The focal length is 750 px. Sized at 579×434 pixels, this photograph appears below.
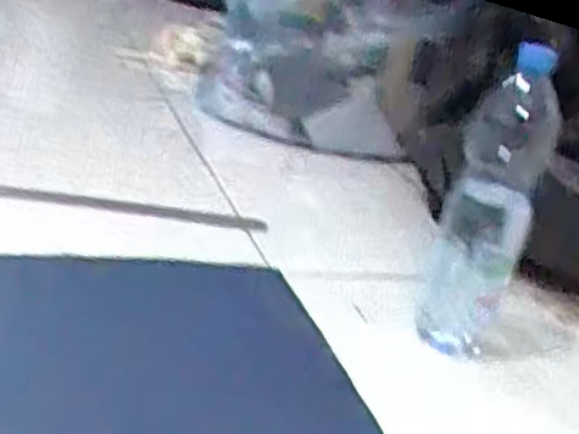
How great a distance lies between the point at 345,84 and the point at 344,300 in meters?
0.58

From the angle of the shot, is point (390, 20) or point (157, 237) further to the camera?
point (390, 20)

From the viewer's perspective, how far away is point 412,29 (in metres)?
1.33

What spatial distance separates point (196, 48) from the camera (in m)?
1.83

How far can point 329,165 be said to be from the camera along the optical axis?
4.857 ft

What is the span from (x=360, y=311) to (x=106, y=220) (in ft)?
1.20

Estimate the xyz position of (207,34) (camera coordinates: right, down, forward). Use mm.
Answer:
(-190, -423, 1728)

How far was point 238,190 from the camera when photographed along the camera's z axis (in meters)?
1.57

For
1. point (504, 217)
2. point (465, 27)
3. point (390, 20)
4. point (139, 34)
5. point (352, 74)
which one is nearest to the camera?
point (504, 217)

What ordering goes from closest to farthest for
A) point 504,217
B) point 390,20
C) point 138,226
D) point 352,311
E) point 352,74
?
point 504,217, point 352,311, point 138,226, point 390,20, point 352,74

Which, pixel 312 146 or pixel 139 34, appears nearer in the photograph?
pixel 312 146

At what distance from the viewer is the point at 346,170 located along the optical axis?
1.49m

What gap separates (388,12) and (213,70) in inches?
25.44

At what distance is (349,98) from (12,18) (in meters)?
1.15

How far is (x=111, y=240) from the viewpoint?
1.02 meters

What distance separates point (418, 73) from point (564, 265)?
2.433 feet

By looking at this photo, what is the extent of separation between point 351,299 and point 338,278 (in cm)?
4.0

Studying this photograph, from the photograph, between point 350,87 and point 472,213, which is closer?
point 472,213

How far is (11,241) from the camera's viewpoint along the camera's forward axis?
3.435 ft

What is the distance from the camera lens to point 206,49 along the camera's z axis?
5.716ft

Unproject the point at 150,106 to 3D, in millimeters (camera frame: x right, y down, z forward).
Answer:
(-278, -221, 1483)

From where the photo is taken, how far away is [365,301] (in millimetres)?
899

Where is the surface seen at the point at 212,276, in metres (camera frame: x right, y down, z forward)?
(-0.089, 0.068, 0.857)
